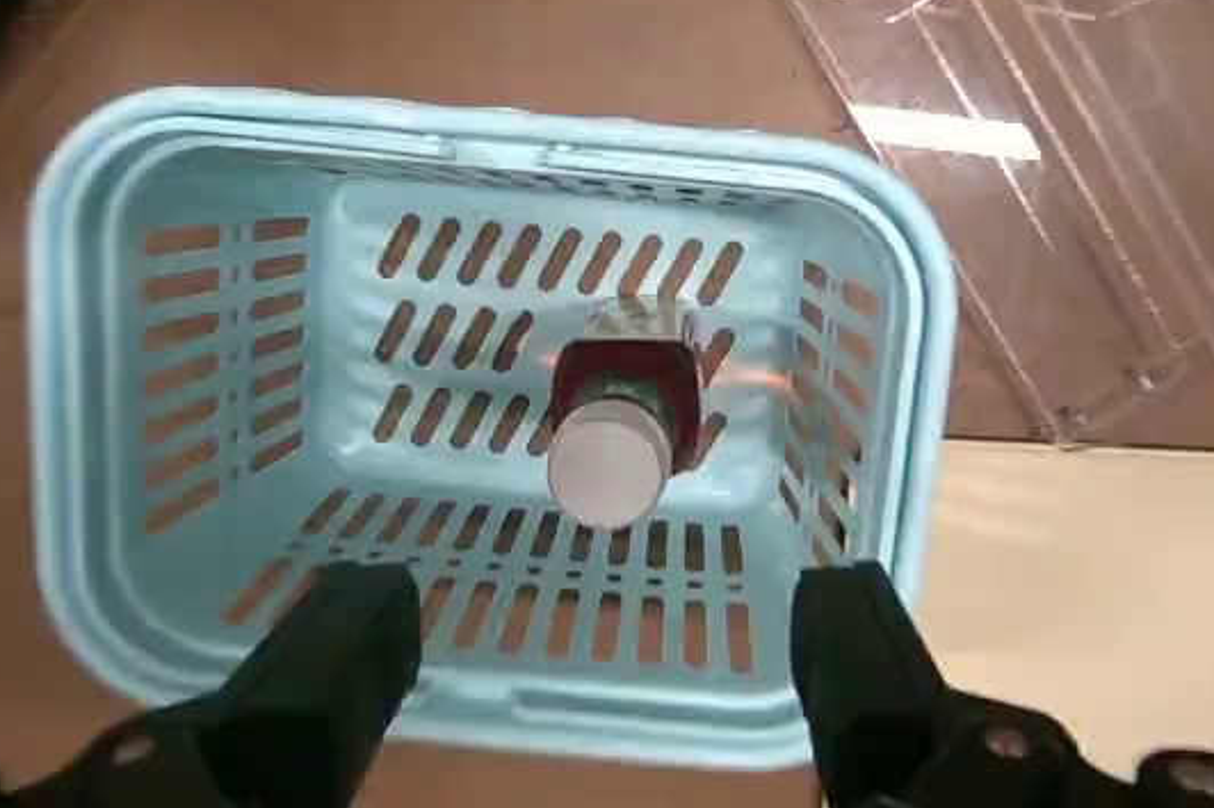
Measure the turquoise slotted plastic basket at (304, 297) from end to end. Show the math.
True span ≈ 31.8 cm
Edges: (36, 386), (933, 468)
Span in pixels = √((933 - 36)² + (468 - 386)²) = 901 px
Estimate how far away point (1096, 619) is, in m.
0.502
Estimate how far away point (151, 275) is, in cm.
34.1
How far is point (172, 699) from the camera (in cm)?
32.9
